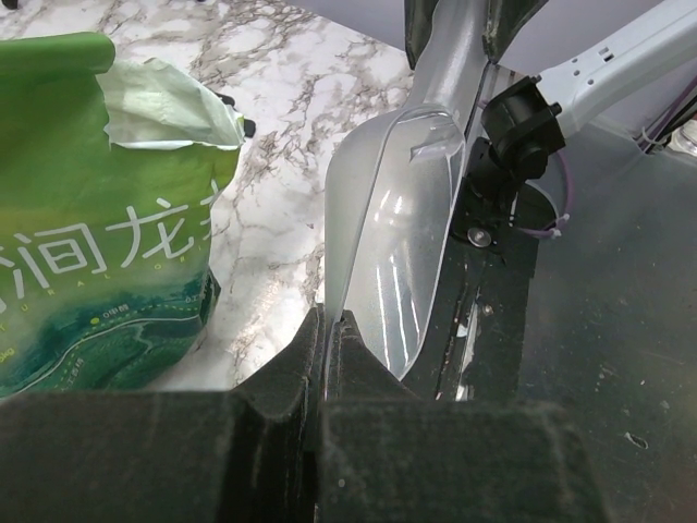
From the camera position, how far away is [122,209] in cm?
21.5

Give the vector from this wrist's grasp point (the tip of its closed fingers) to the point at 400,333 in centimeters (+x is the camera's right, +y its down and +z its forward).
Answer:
(2.5, 0.6, 1.0)

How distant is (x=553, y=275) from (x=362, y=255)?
0.451m

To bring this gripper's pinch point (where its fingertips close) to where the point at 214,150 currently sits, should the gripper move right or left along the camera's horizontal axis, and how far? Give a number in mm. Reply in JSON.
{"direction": "left", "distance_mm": 67}

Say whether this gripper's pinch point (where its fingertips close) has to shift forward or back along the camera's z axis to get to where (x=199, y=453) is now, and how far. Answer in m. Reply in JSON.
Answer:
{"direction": "back", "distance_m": 0.117}

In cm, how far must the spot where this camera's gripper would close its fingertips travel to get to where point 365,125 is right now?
7.3

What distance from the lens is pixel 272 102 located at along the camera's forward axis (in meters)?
0.580

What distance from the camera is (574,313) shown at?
505 millimetres

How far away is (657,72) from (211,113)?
0.432 meters

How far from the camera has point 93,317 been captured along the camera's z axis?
254 mm

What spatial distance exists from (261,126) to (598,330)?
0.485 metres

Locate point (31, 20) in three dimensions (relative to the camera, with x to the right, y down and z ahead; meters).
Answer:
(-0.424, -0.326, 0.560)

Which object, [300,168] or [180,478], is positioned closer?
[180,478]

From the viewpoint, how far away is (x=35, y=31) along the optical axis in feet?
1.811

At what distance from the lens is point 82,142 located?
191 millimetres

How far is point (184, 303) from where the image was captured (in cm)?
28.4

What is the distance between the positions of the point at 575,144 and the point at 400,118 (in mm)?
643

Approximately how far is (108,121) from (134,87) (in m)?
0.076

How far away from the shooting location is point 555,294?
51.3cm

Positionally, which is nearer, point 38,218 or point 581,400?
point 38,218

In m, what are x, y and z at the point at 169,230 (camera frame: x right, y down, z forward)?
(-0.102, -0.020, 0.237)

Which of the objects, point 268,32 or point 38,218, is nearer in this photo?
point 38,218

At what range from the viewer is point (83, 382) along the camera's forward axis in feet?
0.868

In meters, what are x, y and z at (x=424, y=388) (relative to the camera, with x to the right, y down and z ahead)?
(0.071, 0.119, 0.418)

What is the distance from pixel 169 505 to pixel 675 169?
34.98 inches

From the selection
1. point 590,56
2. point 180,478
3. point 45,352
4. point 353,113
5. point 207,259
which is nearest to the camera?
point 180,478

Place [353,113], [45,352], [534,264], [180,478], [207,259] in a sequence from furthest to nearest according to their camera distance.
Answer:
[353,113], [534,264], [207,259], [45,352], [180,478]
